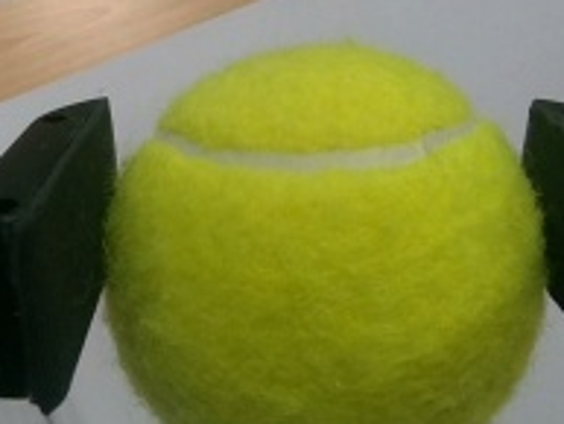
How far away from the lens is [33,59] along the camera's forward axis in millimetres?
361

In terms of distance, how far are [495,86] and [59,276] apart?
30.1cm

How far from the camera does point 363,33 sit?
13.79 inches

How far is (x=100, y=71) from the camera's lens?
1.076 ft

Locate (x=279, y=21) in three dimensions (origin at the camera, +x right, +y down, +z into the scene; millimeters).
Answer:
(-2, -106, 352)

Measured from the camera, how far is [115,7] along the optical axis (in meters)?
0.386

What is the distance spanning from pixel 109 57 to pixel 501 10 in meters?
0.229

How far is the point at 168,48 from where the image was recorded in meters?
0.338

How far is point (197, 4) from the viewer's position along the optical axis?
39.1 centimetres

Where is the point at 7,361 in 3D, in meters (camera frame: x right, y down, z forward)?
(-0.034, 0.018, 0.077)

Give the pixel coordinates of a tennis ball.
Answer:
(322, 267)

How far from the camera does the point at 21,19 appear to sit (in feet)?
1.239

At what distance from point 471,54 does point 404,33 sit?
38mm

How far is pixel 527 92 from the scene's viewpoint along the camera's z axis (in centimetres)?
33.4

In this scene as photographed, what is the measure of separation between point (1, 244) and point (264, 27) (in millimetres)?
299
